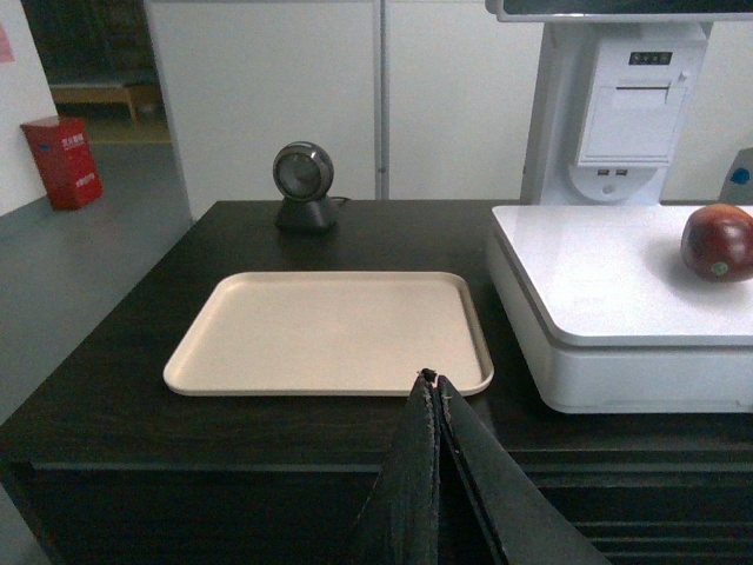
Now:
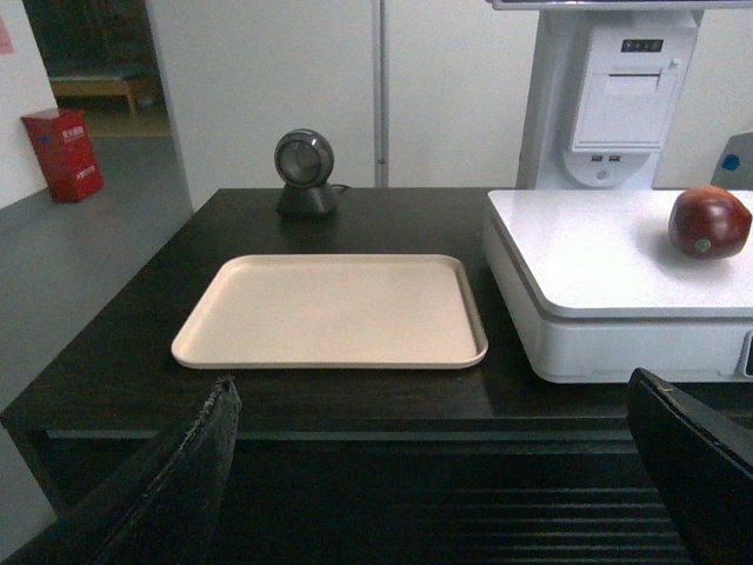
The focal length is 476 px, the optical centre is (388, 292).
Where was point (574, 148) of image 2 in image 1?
[580, 163]
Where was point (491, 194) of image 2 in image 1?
[495, 210]
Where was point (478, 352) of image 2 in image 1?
[483, 379]
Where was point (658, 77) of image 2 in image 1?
[666, 90]
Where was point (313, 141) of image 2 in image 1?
[312, 154]
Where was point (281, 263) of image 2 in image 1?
[279, 280]
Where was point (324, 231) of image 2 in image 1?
[323, 246]
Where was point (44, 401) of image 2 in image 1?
[28, 432]
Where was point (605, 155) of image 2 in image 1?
[612, 170]
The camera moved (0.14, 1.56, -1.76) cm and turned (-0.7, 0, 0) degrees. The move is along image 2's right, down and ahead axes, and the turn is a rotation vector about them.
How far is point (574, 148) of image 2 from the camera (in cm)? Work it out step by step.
Same point in image 1: (580, 163)
Lens distortion: small
Corrected for the turn = (580, 163) rotated by (0.7, 0, 0) degrees = (581, 157)
Parallax in y = 157 − 148 = 9 px, too small to triangulate
Depth ≈ 61.0 cm
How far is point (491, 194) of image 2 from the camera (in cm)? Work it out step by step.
Same point in image 1: (495, 210)
Lens distortion: small
Corrected for the turn = (495, 210) rotated by (0.7, 0, 0) degrees = (495, 204)
Parallax in y = 204 − 194 = 10 px
Pixels from centre = 204 − 292 = -88 px
Depth = (focal length × move down − pixels from centre × move ahead) ÷ parallax = (476 × 1.56 − (-88) × (-1.76)) ÷ 10 = (742.56 − 154.88) ÷ 10 = 587.68 ÷ 10 = 58.8 cm
